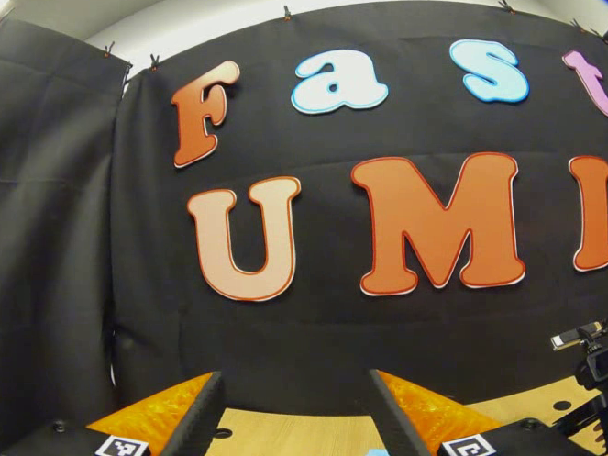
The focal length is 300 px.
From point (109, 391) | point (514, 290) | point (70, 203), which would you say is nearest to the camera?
point (514, 290)

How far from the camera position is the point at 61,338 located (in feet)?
1.824

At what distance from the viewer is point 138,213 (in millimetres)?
824

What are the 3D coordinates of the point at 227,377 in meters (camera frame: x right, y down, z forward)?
(-0.205, 0.457, 0.678)

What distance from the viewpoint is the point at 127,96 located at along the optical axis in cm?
94.6

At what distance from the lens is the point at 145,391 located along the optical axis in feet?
2.232

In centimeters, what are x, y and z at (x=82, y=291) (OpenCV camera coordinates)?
(-65.4, 19.8, 66.4)

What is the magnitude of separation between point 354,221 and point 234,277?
0.323 metres

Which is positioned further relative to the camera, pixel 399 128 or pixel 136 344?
pixel 136 344

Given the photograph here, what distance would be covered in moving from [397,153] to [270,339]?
22.33 inches

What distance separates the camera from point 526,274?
49.6 centimetres

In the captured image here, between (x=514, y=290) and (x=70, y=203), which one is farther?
(x=70, y=203)

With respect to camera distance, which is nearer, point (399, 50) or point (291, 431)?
point (291, 431)

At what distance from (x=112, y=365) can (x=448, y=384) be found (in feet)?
3.195

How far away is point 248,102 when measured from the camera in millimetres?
770

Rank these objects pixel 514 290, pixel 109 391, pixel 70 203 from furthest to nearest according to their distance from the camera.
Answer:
pixel 70 203 > pixel 109 391 > pixel 514 290

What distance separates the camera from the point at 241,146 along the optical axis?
2.434 ft

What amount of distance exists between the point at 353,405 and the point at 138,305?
0.697 m

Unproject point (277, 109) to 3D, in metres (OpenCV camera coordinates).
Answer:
(-0.068, -0.363, 0.730)

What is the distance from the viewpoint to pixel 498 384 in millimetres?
523

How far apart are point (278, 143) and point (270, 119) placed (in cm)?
9.5

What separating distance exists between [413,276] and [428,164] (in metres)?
0.272

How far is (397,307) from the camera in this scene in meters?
0.580
